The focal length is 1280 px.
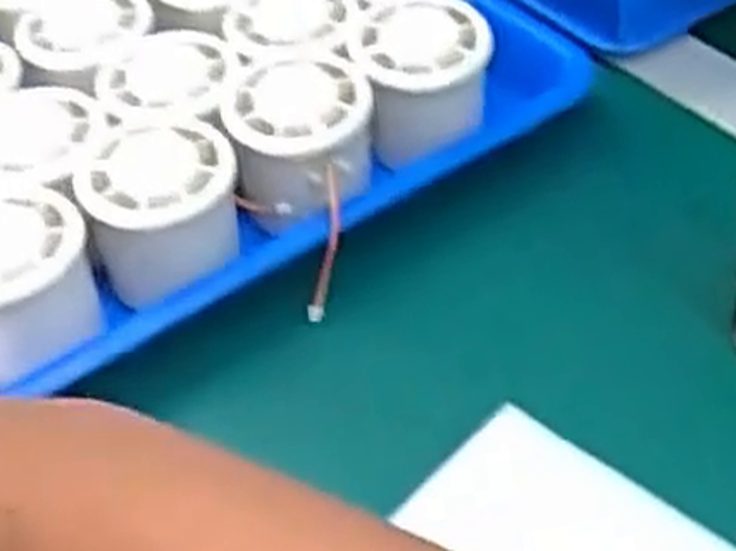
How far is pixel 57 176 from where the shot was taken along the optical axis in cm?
47.4

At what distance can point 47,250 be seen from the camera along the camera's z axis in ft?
1.461

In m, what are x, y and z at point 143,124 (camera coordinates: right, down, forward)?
(-0.085, -0.058, 0.486)

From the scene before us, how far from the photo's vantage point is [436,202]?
20.30 inches

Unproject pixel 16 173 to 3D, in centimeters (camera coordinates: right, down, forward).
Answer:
(-12.8, -3.8, 47.0)

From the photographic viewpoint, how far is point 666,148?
0.532 m

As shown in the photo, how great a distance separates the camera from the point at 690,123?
541 mm

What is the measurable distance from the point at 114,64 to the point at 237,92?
5.8cm

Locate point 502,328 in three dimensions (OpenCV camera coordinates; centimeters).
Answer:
(5.3, 2.0, 49.7)

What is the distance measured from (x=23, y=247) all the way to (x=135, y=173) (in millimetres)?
48

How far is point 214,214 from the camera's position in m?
0.464

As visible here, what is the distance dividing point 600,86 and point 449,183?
0.303 ft

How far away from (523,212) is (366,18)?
0.338 feet

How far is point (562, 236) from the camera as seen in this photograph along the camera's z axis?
50.8 cm

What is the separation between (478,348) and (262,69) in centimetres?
13.9

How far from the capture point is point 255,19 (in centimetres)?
53.2

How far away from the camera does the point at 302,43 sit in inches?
20.19
